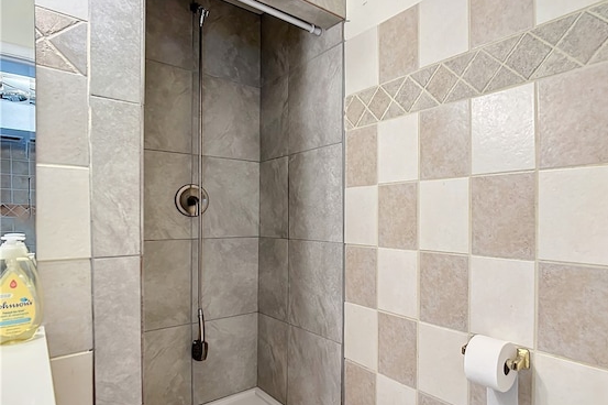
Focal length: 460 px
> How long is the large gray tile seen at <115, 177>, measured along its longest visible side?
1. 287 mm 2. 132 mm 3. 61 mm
1. 287 mm
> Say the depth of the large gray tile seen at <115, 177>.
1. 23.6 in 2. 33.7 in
2. 33.7 in
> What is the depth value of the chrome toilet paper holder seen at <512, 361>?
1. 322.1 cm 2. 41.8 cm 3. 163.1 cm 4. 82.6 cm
4. 82.6 cm
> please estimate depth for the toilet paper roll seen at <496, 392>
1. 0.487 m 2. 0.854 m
2. 0.854 m
